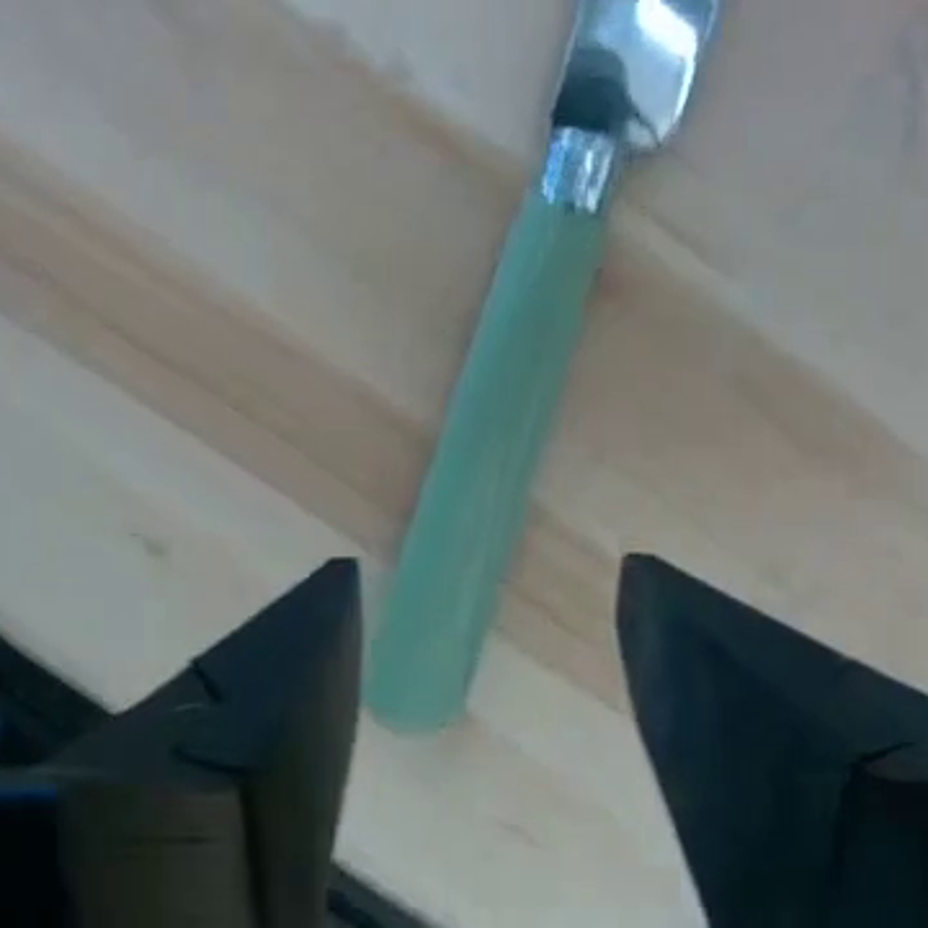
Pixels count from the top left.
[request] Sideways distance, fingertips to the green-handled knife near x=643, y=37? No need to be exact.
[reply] The side offset from the fingertips to the green-handled knife near x=643, y=37 works out to 2 cm right.
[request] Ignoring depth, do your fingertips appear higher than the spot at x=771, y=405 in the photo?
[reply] No.
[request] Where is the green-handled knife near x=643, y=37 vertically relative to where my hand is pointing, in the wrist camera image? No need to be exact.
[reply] In the gripper frame, the green-handled knife near x=643, y=37's up/down displacement from the approach line is 7 cm up.
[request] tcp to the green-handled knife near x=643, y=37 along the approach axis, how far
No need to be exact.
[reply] In the pointing direction, the distance still to close between the jaws and the green-handled knife near x=643, y=37 is 3 cm.
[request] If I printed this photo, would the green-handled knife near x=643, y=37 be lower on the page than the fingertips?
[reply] No.
